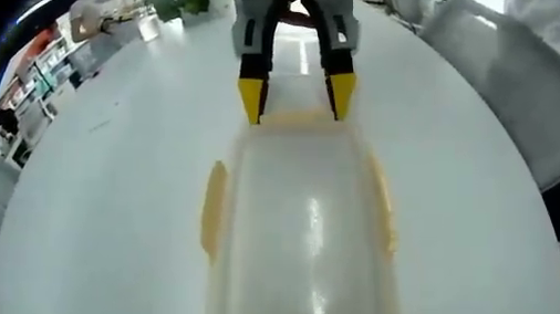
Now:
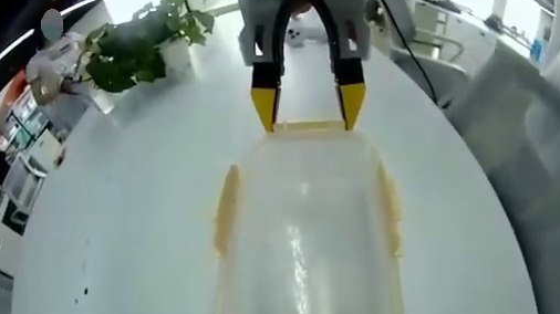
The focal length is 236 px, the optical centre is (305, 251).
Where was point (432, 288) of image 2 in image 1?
[392, 72]
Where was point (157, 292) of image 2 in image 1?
[187, 78]
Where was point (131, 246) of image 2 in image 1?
[171, 70]
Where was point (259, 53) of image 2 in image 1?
moved
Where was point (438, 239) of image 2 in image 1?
[397, 61]
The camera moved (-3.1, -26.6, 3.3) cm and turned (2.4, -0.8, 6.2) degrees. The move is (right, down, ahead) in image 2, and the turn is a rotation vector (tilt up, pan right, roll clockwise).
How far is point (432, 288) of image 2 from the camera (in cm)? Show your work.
In image 1: (392, 72)
Lens distortion: too large to triangulate
Depth by eye ≈ 19.8 cm
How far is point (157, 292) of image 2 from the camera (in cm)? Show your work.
In image 1: (187, 78)
Lens distortion: too large to triangulate
Depth by eye ≈ 21.8 cm
